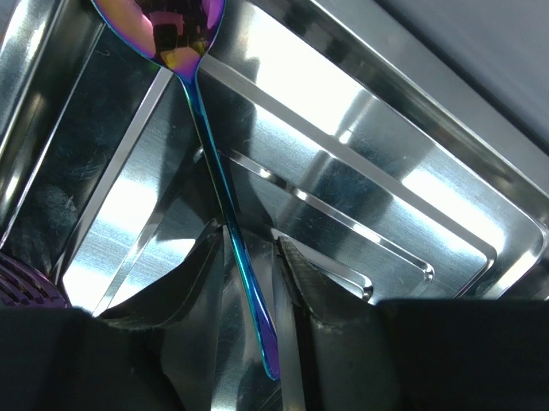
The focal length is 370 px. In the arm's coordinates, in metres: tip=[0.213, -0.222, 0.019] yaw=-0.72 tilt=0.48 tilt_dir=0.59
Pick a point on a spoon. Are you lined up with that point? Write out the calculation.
Spoon: pixel (217, 162)
Spot straight below the gripper: (245, 239)
Offset right in the picture ≈ -0.010 m
Offset up in the picture ≈ 0.035 m
Picture right, in the arm's axes = (cos(yaw), sin(yaw)) = (cos(-0.72), sin(-0.72)) = (0.752, -0.659)
Picture up, in the arm's axes = (-sin(yaw), cos(yaw)) = (0.659, 0.752)
Move = offset right × picture right + offset up × picture up = -0.010 × (0.752, -0.659) + 0.035 × (0.659, 0.752) = (0.016, 0.033) m
Goal = tip + move = (0.213, -0.222) + (0.016, 0.033) = (0.229, -0.189) m
Length of the move = √(0.016² + 0.033²) = 0.037 m
Lined up (within 0.02 m)? 0.037 ≥ 0.02, so no
